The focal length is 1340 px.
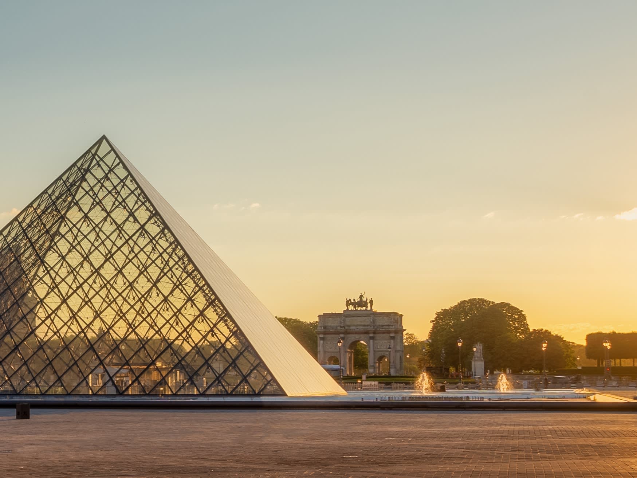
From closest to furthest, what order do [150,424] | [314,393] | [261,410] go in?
[150,424] → [261,410] → [314,393]

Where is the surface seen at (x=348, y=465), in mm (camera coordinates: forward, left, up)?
(16921, -379, -2857)

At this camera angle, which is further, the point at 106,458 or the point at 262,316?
the point at 262,316

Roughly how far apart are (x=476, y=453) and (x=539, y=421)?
1035 cm

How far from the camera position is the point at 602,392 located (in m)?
57.8

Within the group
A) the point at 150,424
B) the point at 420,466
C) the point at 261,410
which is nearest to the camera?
the point at 420,466

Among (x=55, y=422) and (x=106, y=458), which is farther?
(x=55, y=422)

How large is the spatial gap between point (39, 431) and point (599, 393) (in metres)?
32.0

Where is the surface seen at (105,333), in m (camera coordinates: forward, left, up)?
(41.35, 6.58, -2.92)

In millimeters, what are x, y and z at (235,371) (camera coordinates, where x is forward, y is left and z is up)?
(39295, 2428, -3883)

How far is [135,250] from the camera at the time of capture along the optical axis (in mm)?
43895

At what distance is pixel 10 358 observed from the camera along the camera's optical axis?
4068 centimetres

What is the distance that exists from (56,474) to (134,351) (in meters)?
25.5

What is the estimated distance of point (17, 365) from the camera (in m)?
40.6

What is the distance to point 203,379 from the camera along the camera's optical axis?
130 ft

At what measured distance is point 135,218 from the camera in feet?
147

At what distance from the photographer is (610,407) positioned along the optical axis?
33975 mm

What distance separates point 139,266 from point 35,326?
398 centimetres

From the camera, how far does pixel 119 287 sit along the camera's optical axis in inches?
1693

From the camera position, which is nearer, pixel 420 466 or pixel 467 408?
pixel 420 466

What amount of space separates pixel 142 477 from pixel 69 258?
96.9ft

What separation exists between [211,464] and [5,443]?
5450 millimetres

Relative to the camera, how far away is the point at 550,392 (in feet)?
180
